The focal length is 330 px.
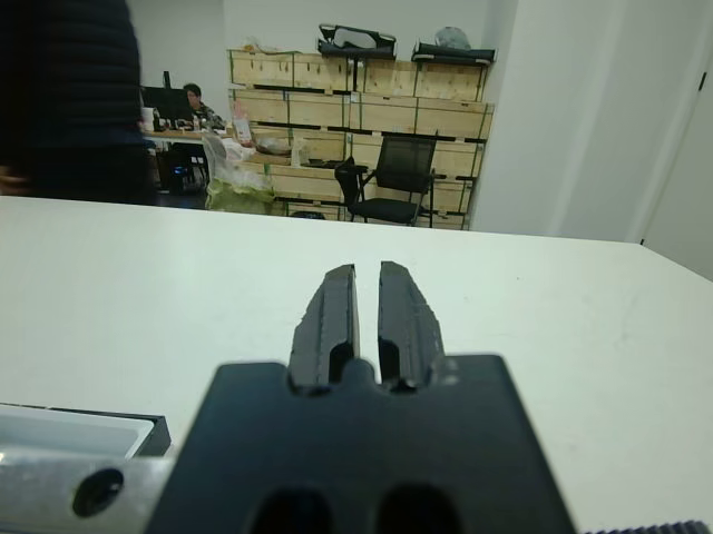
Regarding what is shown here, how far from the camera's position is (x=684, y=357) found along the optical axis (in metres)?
0.305

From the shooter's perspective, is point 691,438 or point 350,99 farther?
point 350,99

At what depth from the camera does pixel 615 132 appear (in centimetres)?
222.9

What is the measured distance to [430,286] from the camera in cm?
41.6

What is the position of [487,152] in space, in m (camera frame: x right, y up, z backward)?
(0.868, 0.966, -2.406)

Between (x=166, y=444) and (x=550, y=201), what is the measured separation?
111.15 inches

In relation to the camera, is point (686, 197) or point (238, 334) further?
point (686, 197)

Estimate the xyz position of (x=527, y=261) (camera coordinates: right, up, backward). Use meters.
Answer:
(0.248, 0.036, -0.515)

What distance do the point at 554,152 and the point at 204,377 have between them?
2.731m

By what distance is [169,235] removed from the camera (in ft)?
1.719

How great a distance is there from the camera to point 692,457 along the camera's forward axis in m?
0.205

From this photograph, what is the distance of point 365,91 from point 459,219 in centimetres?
125.1

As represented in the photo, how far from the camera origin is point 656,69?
203.4cm

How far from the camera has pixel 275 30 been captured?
107.35 inches

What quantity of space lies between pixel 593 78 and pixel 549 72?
11.05 inches

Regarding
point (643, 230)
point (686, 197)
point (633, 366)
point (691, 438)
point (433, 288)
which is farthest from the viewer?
point (643, 230)

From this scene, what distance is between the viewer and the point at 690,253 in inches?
83.99

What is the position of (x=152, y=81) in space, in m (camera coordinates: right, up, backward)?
(-2.323, 2.193, -3.509)

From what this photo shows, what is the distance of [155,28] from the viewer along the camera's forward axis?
3293 mm

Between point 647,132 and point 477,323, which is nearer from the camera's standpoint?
point 477,323

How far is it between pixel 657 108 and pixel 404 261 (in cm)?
272.7

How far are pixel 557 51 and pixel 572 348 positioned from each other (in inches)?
100.61

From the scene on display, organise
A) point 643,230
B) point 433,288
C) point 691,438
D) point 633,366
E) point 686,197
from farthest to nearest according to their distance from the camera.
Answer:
point 643,230 > point 686,197 > point 433,288 > point 633,366 > point 691,438
